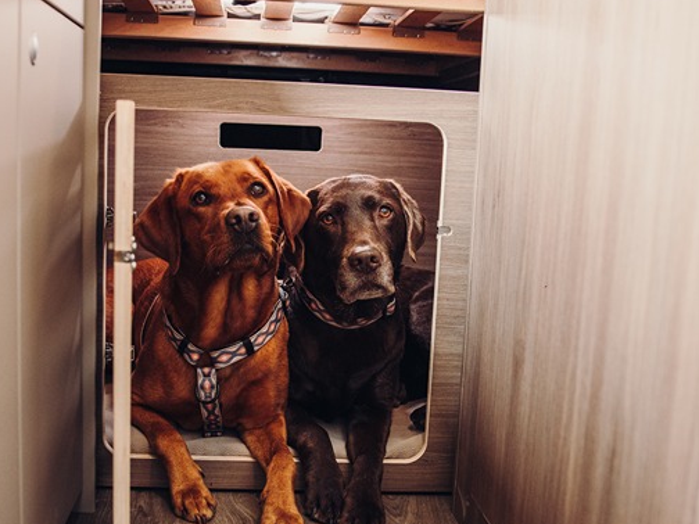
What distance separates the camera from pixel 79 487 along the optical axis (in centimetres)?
185

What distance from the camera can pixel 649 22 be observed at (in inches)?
44.0

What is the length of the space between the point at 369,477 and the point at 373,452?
0.07 m

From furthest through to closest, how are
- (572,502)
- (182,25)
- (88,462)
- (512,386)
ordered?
(182,25) > (88,462) > (512,386) > (572,502)

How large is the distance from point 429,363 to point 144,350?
64cm

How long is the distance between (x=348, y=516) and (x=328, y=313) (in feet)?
1.63

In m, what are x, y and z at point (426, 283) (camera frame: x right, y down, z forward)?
(0.19, 0.05, 2.26)

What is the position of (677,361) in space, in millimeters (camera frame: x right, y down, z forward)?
(357, 109, 1000)

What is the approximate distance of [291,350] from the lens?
7.13 ft

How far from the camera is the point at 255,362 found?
79.8 inches

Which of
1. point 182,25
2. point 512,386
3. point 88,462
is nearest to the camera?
point 512,386

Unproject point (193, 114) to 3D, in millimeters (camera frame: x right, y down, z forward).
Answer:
(-351, -330, 2081)

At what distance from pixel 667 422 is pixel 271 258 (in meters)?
1.09

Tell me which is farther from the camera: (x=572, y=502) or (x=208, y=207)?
(x=208, y=207)

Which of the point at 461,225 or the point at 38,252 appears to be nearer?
the point at 38,252

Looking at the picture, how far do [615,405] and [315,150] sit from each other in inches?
44.3

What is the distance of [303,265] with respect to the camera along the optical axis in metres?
2.13

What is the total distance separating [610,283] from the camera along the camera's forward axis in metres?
1.19

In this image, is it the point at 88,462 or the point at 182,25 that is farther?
the point at 182,25

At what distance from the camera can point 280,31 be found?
2.24 m

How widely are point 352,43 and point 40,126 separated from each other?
104cm

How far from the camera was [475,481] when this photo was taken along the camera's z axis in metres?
1.81

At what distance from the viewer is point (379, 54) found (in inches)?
104
